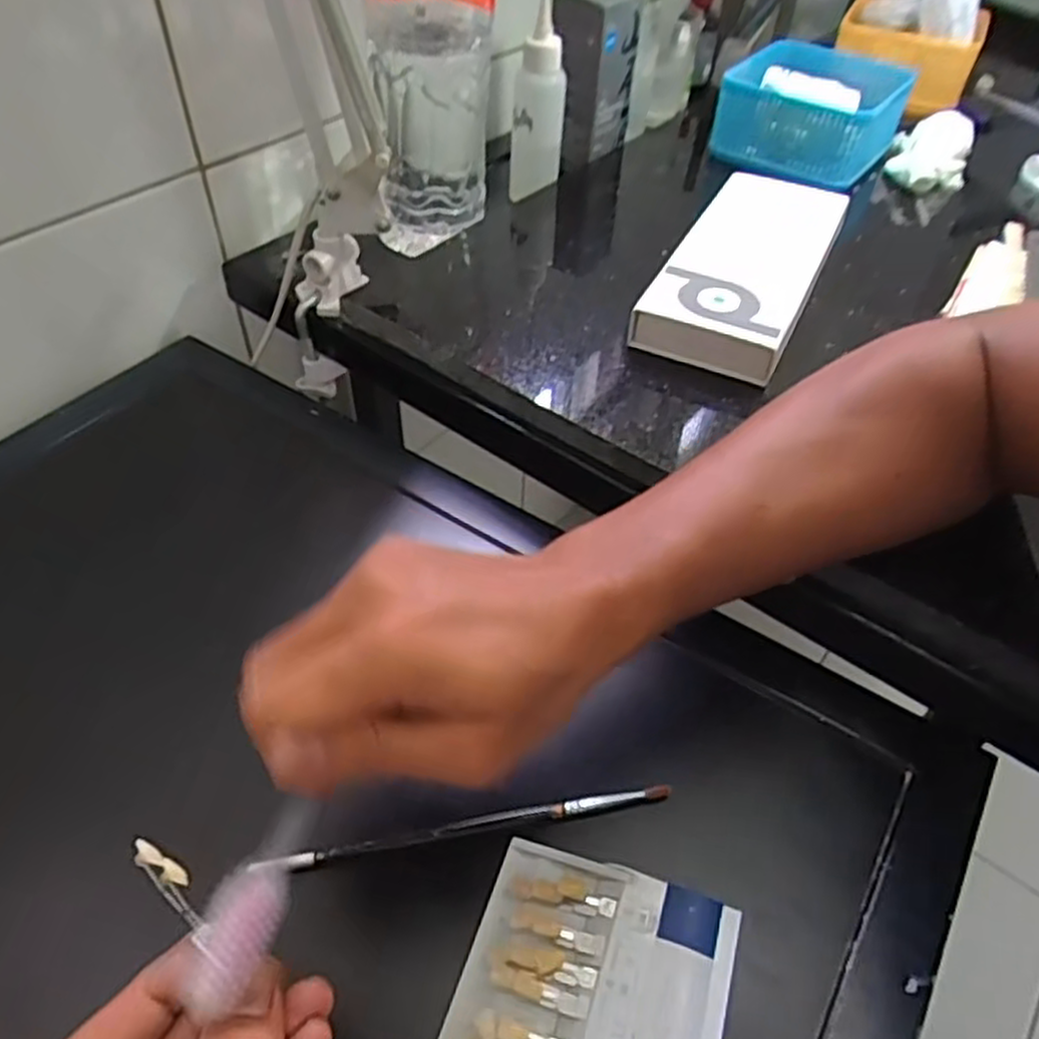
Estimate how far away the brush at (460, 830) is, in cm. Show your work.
Opposite edges: (275, 864), (670, 790)
Real size across the view ≈ 18.2 cm
Apparent size = √((670 − 275)² + (864 − 790)²) = 402 px
Focal length ≈ 780 px
Distance = focal length × real size / apparent size = 780 × 18.2 / 402 = 35.3 cm
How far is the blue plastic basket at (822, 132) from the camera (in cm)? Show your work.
Opposite edges: (719, 90), (897, 132)
Real size across the view ≈ 16.0 cm
Apparent size = √((897 − 719)² + (132 − 90)²) = 183 px
Distance = focal length × real size / apparent size = 780 × 16.0 / 183 = 68.2 cm
